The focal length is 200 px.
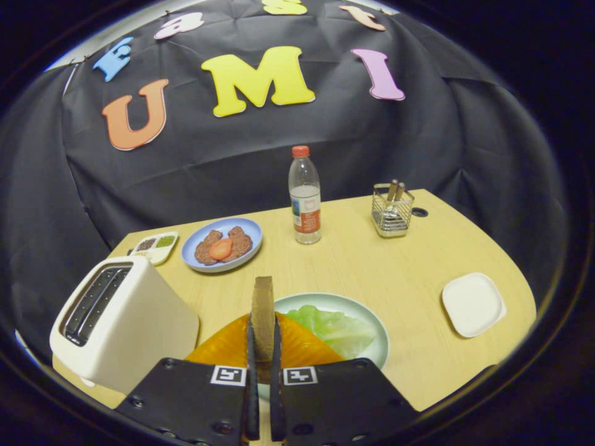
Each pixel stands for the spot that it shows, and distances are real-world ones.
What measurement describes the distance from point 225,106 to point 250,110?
0.09 meters

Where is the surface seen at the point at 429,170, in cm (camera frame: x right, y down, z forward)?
(62.6, -27.5, 74.0)

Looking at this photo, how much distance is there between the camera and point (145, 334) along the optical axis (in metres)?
0.13

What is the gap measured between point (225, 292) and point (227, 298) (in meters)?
0.02

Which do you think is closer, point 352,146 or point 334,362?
point 334,362

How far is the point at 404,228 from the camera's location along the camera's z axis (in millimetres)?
423

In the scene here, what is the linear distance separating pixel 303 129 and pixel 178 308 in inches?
26.92

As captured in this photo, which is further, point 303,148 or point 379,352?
point 303,148

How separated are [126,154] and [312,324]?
2.904ft

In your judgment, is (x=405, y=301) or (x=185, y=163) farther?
(x=185, y=163)

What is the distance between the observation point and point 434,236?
41.1cm

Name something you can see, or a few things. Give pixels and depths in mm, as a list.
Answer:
- leafy greens [337,328]: 224 mm
- orange sheet [228,347]: 82 mm
- pale plate [332,301]: 272 mm
- toaster [126,322]: 107 mm

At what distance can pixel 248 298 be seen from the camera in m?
0.31

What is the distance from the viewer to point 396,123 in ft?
2.08

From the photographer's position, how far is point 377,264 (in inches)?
14.32

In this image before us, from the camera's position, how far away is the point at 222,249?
419 millimetres

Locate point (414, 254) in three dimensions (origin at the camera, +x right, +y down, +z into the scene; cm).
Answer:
(25.5, 7.4, 37.2)

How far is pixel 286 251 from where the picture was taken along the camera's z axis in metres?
0.44
